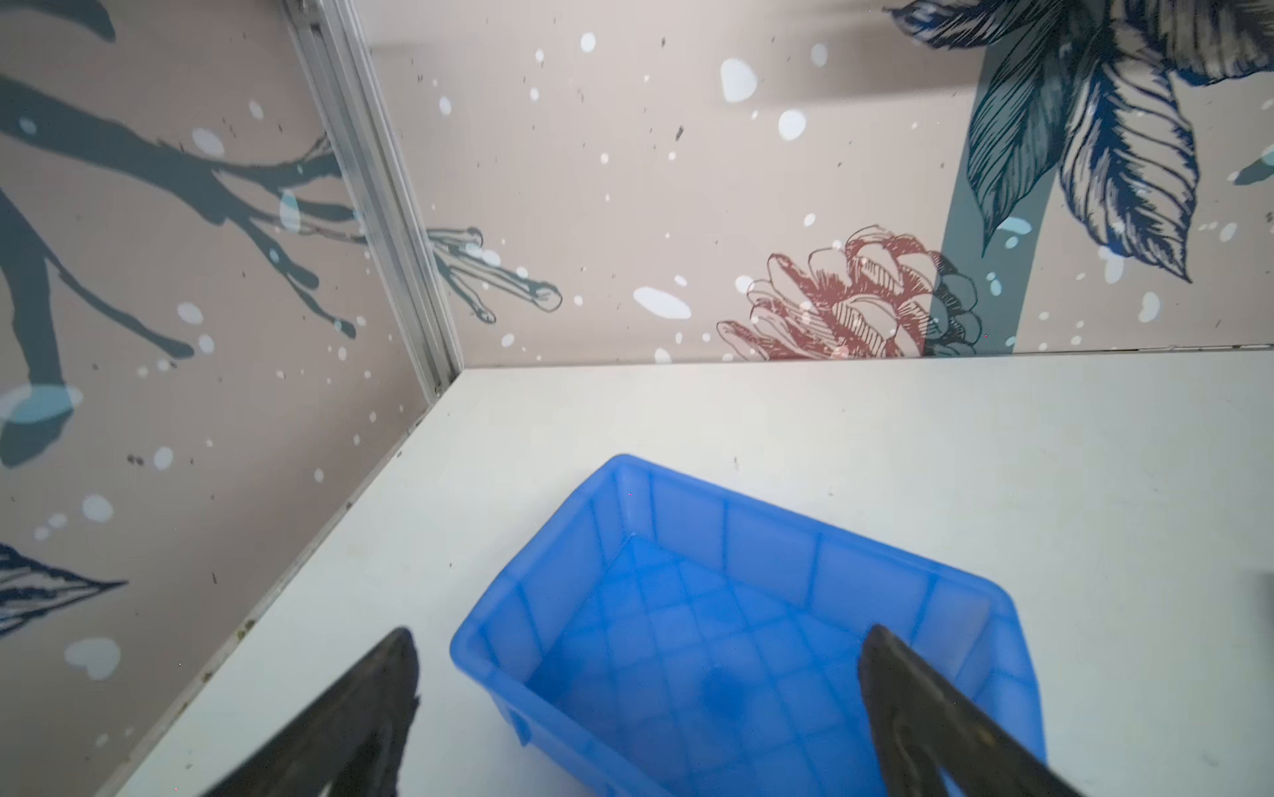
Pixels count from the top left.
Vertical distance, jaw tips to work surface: 0.138 m.
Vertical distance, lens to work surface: 0.231 m.
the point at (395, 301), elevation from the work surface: 0.078 m.
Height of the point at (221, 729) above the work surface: 0.000 m.
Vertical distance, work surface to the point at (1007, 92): 0.206 m.
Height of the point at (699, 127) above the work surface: 0.203 m.
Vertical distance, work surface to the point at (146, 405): 0.108 m.
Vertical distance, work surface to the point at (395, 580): 0.000 m.
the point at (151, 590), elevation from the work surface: 0.018 m.
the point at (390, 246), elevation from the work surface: 0.131 m.
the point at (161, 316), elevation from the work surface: 0.149 m.
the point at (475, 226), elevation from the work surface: 0.137 m.
